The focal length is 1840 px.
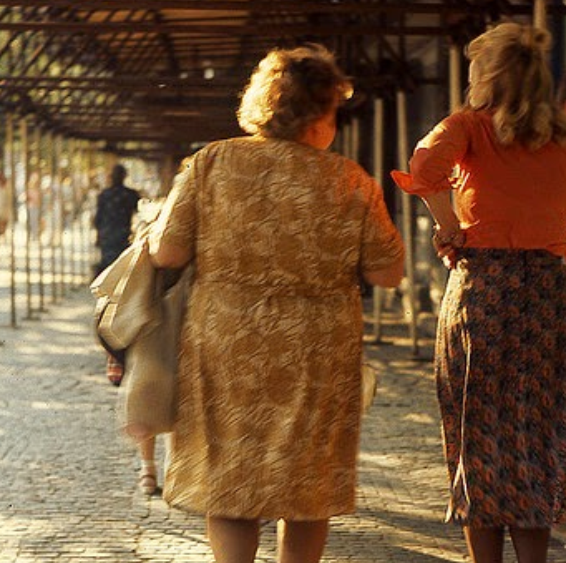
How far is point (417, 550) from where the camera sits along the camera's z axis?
7532 mm

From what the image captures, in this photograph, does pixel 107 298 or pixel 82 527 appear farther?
pixel 82 527

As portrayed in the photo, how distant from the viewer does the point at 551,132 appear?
5.55 metres

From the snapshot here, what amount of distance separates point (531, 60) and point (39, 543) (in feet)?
10.6

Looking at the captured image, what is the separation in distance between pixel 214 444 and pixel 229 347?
0.29 meters

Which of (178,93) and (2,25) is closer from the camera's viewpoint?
(2,25)

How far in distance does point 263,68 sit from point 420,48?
54.7 ft

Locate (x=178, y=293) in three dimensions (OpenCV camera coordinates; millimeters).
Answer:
(-316, 35, 5566)

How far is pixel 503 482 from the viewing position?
217 inches

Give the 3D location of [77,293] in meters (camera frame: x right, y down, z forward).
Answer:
(-3.28, 0.19, 29.39)

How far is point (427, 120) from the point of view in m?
21.4

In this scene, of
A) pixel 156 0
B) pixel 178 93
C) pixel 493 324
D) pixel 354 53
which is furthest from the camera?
pixel 178 93

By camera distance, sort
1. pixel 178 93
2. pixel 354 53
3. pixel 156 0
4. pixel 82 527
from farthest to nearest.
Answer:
1. pixel 178 93
2. pixel 354 53
3. pixel 156 0
4. pixel 82 527

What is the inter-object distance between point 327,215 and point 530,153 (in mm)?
654

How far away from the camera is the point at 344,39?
18645mm

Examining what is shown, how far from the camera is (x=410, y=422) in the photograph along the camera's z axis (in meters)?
11.8

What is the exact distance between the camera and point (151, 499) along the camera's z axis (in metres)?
8.73

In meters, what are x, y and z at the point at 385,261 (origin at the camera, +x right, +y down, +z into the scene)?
(0.31, -0.06, 5.50)

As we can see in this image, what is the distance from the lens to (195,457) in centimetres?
550

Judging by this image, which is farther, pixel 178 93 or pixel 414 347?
pixel 178 93

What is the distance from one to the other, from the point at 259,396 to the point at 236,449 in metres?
0.17

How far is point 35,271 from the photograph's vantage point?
35315 mm

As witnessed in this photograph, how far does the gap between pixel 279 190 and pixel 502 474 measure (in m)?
1.09
